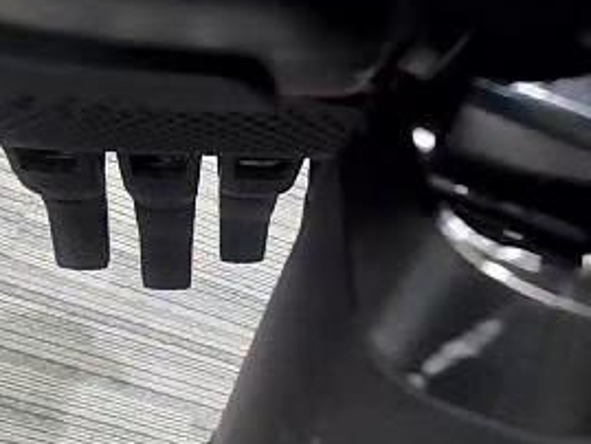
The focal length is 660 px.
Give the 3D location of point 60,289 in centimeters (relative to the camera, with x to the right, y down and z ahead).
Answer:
(-20.7, 5.9, 57.3)

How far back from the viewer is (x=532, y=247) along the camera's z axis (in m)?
0.064

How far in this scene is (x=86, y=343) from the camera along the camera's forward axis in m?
0.570

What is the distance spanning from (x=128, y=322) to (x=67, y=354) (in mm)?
61

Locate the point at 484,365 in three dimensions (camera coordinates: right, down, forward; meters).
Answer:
(0.017, 0.013, 0.063)

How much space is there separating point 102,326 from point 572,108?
562 millimetres

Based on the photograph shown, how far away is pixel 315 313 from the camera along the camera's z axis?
7.2 centimetres

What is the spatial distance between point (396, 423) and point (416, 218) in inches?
0.81

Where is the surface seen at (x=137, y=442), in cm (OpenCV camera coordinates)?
(-13.9, 19.4, 56.5)

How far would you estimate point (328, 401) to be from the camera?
0.228ft

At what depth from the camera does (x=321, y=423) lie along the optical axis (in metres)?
0.070

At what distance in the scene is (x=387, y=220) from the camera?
0.066m

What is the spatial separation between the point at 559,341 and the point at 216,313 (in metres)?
0.577

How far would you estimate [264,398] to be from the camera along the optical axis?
0.257 ft

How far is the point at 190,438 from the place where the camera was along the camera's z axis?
0.585 meters

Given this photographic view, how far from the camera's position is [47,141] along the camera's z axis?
8.2 cm

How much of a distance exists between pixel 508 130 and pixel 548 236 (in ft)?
0.034

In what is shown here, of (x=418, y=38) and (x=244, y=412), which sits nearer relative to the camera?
(x=418, y=38)

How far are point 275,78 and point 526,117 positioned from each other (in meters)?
0.023
